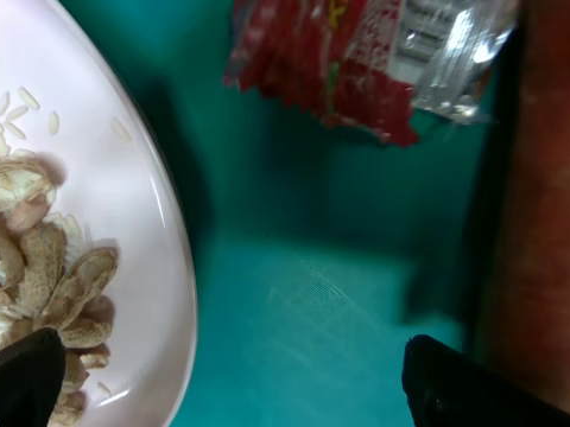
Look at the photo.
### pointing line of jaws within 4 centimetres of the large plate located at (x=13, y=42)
Nope

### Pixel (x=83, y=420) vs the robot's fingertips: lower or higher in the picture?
In the picture, pixel (x=83, y=420) appears lower than the robot's fingertips.

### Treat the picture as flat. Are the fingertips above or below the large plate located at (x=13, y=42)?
The fingertips appear below the large plate located at (x=13, y=42) in the picture.

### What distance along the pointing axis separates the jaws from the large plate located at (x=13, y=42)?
That'd be 1.3 inches.

